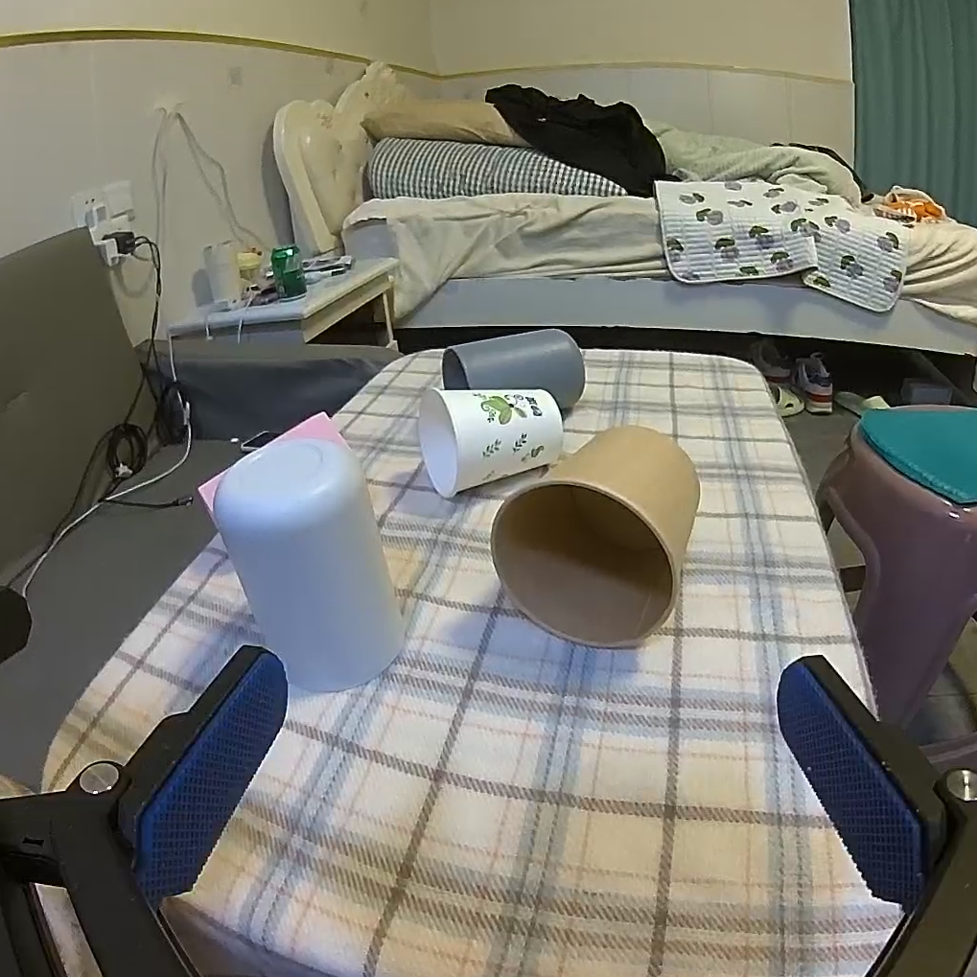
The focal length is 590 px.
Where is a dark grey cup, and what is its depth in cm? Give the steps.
Position in the image: (515, 369)
Edge pixels: (449, 348), (585, 376)
Span in the image = √((585 - 449)² + (376 - 348)²) = 139 px
Actual span ≈ 11.1 cm
Distance from the camera = focal length · actual span / span in the image = 590 · 11.1 / 139 = 47.1 cm
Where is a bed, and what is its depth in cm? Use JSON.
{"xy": [680, 263], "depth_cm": 138.5}
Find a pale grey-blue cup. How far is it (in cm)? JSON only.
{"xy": [305, 560], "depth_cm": 22.2}
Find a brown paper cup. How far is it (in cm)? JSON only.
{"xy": [596, 546], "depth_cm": 32.8}
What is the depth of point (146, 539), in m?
0.704
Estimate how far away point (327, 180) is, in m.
1.479
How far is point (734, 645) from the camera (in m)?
0.266
